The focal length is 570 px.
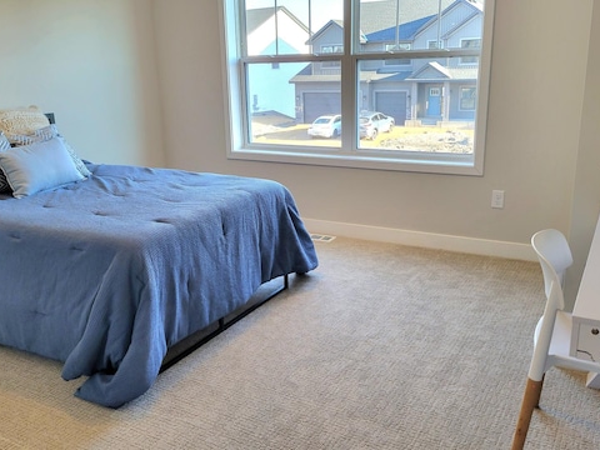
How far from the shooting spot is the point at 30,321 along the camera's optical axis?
7.92 ft

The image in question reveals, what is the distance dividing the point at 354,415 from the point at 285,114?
2.83 metres

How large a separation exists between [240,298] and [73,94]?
2210mm

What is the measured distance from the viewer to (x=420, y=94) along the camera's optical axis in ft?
12.8

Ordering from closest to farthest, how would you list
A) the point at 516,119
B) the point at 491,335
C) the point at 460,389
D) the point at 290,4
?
the point at 460,389, the point at 491,335, the point at 516,119, the point at 290,4

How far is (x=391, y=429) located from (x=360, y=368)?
0.43 meters

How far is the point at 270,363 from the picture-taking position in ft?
8.25

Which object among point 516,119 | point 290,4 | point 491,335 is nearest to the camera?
point 491,335

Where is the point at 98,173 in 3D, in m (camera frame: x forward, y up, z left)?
(3.48, 0.32, 1.24)

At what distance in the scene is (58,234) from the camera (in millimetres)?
2353

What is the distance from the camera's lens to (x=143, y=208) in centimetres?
268

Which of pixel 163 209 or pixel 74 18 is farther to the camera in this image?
pixel 74 18

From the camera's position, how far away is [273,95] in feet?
14.8

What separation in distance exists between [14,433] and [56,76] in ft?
8.76

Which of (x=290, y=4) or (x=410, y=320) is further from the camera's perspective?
(x=290, y=4)

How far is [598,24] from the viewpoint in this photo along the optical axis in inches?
88.5

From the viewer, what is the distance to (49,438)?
6.61 feet

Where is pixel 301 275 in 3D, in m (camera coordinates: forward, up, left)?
(3.49, -0.31, -0.01)

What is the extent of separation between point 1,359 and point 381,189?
2623mm

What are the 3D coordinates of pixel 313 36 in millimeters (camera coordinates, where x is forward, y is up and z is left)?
(4179, 1376, -95)

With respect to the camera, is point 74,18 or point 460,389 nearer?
point 460,389

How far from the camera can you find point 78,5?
13.2 ft

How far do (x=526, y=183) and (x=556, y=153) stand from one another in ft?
0.82
